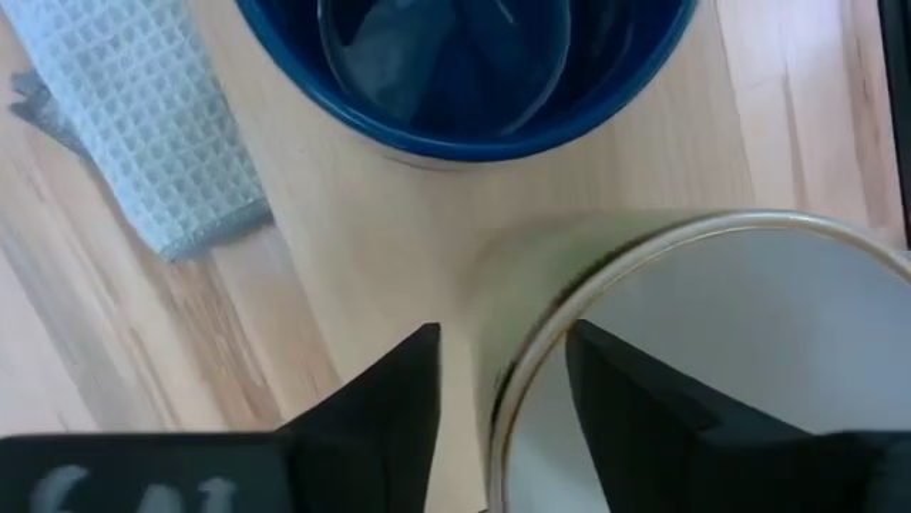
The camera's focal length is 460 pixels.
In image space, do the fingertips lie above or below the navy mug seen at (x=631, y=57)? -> below
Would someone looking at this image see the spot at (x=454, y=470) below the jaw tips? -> yes
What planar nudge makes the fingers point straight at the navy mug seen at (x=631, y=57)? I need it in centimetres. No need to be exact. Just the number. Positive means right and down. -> [3, -6]
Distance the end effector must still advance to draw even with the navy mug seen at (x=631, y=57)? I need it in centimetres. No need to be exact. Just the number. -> 3
